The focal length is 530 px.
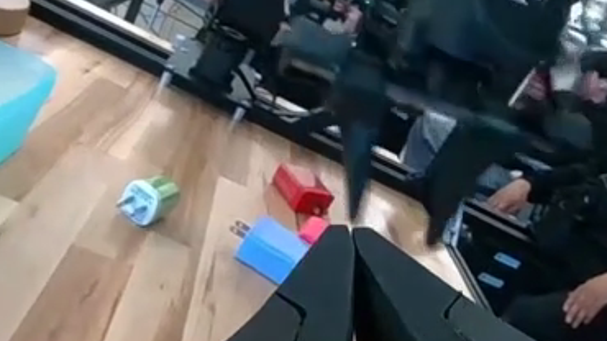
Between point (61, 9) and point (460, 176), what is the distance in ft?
2.050

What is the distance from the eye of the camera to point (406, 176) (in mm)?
823

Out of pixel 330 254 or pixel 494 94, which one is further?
pixel 494 94

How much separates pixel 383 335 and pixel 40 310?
0.831 feet

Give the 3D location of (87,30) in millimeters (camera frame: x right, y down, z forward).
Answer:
(-278, -181, 675)

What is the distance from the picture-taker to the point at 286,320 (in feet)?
0.219

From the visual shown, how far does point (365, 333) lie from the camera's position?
0.085 metres

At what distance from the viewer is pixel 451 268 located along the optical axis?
2.185 feet

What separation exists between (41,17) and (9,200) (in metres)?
0.442

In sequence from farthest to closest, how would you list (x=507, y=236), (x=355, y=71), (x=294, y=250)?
(x=507, y=236) → (x=294, y=250) → (x=355, y=71)

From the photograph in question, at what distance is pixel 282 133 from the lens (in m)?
0.717

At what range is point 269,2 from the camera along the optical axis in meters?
0.661

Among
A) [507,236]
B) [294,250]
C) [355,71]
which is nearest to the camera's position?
[355,71]

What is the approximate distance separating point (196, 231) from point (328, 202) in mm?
220

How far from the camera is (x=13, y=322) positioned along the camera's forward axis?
0.262 m

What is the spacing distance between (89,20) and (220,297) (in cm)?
51.7

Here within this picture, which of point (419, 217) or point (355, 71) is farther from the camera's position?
point (419, 217)

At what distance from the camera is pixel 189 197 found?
439 mm

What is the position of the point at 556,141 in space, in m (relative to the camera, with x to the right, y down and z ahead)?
(0.142, -0.016, 0.298)

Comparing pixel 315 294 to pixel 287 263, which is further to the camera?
pixel 287 263

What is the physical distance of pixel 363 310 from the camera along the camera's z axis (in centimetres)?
8.6

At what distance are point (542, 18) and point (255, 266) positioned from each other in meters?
0.255

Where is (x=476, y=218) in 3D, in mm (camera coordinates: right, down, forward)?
(267, 75, 826)
